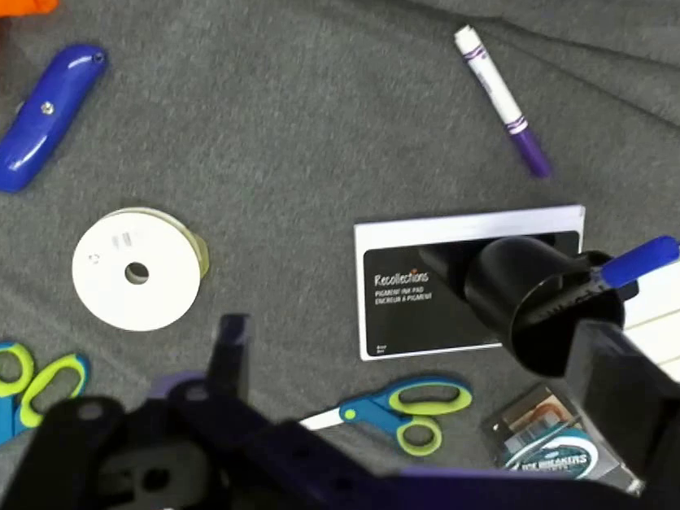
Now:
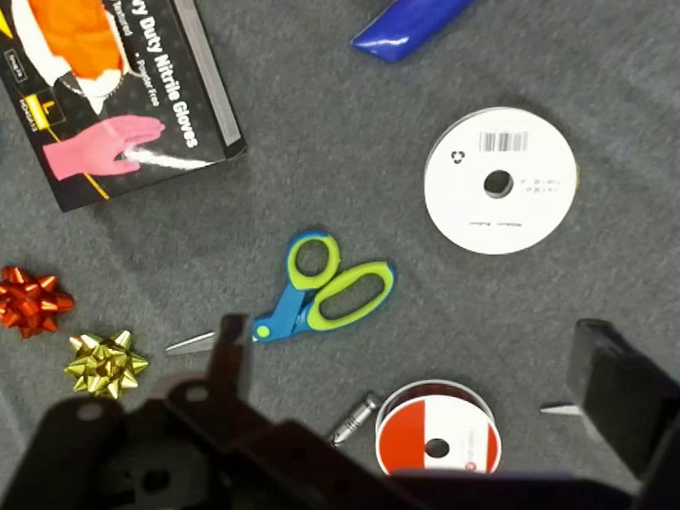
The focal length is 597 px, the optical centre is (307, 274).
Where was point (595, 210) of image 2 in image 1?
[232, 272]
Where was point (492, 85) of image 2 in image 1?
[110, 192]
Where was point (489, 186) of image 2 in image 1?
[135, 273]
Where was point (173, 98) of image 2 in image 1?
out of view
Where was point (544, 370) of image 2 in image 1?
hidden
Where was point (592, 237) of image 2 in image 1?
[238, 294]
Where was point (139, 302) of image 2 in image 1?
out of view
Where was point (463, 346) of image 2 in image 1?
hidden
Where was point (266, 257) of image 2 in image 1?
out of view
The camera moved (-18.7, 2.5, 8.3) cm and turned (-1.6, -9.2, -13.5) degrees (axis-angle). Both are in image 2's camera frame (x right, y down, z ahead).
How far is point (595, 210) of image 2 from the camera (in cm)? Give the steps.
Match in image 1: (232, 272)
Lens distortion: small
Corrected for the turn = (232, 272) rotated by (1.6, 9.2, 13.5) degrees = (332, 249)
Disparity in x = 332 - 595 = -263 px
Pixels from centre = 332 - 307 = 25 px
Depth = (focal length * move right - pixels from centre * move ahead) / disparity = (597 * (-18.7) - 25 * 8.3) / (-263) = (-11163.9 - 207.5) / (-263) = -11371.4 / (-263) = 43.2 cm
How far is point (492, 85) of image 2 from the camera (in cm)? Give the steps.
Match in image 1: (110, 192)
Lens distortion: small
Corrected for the turn = (110, 192) rotated by (1.6, 9.2, 13.5) degrees = (236, 147)
Disparity in x = 236 - 492 = -256 px
Pixels from centre = 236 - 307 = -71 px
Depth = (focal length * move right - pixels from centre * move ahead) / disparity = (597 * (-18.7) - (-71) * 8.3) / (-256) = (-11163.9 - (-589.3)) / (-256) = -10574.6 / (-256) = 41.3 cm
